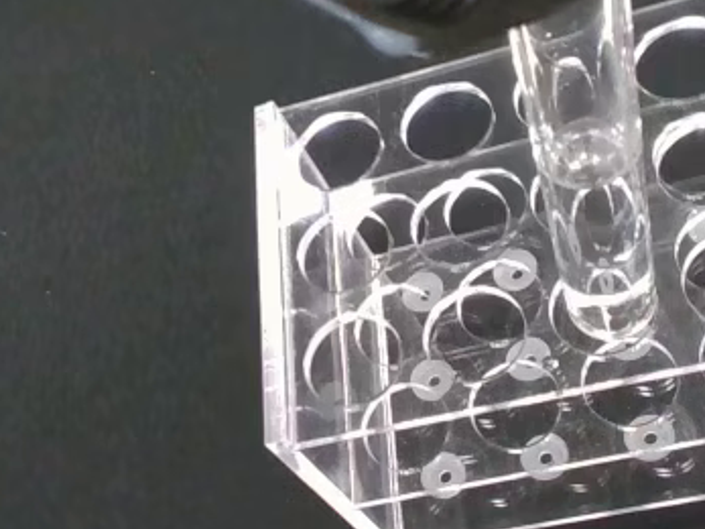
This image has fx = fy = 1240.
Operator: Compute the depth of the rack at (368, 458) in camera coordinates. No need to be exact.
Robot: roughly 28 centimetres
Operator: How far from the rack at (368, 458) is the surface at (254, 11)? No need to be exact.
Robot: roughly 17 centimetres
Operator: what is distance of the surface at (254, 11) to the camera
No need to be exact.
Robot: roughly 39 centimetres
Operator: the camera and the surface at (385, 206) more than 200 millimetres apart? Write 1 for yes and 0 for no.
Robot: 1
